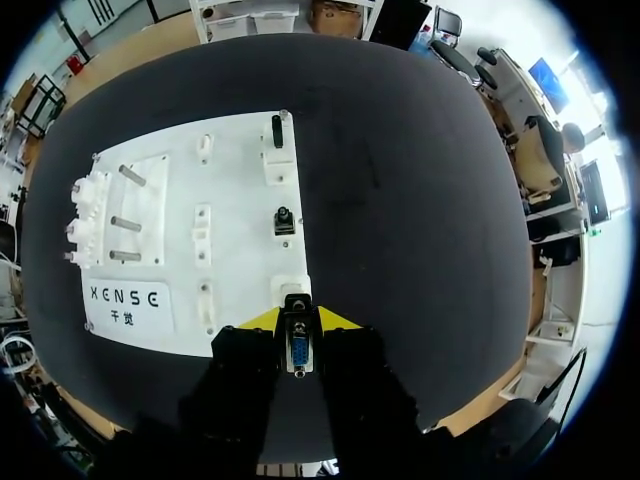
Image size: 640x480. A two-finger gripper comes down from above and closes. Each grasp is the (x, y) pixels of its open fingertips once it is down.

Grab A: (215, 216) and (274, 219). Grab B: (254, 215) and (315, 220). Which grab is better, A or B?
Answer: B

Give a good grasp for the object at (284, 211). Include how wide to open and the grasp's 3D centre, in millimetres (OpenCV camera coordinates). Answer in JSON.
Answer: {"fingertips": [[262, 226], [306, 223]], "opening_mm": 39, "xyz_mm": [-21, -8, 185]}

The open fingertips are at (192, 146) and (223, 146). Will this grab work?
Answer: Yes

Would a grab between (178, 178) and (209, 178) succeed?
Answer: No

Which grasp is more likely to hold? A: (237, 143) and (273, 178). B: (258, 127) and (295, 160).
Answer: B

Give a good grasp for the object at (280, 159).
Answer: [[256, 145], [299, 141]]

